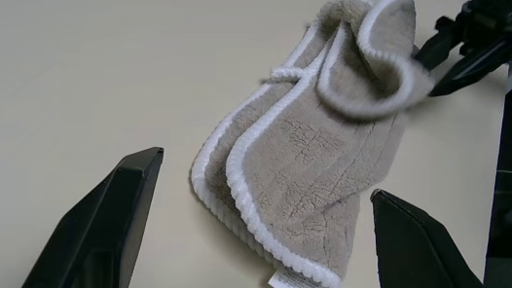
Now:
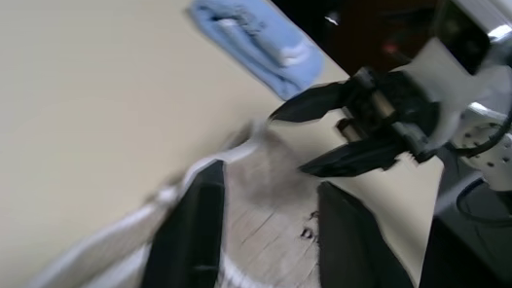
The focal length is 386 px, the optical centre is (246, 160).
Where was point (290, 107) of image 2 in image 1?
moved
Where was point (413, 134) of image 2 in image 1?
moved
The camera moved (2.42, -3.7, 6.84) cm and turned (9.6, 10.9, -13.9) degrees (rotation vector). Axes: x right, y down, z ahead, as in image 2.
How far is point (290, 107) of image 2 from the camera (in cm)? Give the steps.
Same point in image 1: it moved, so can't triangulate
Depth ≈ 30.0 cm
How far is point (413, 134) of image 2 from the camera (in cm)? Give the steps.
Same point in image 1: it moved, so can't triangulate
Depth ≈ 28.4 cm
